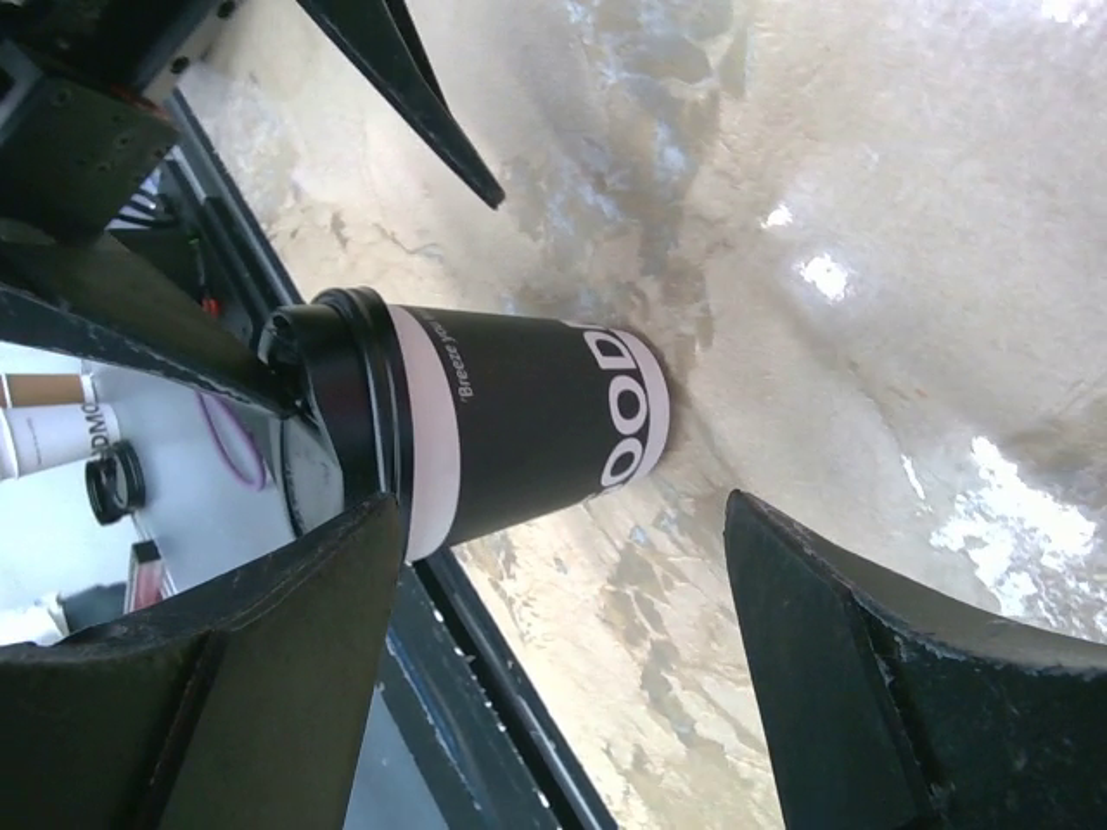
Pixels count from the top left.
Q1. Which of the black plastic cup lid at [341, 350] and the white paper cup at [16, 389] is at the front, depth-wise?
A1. black plastic cup lid

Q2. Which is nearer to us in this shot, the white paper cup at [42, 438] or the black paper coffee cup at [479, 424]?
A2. black paper coffee cup

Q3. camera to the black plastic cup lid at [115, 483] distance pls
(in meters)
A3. 0.858

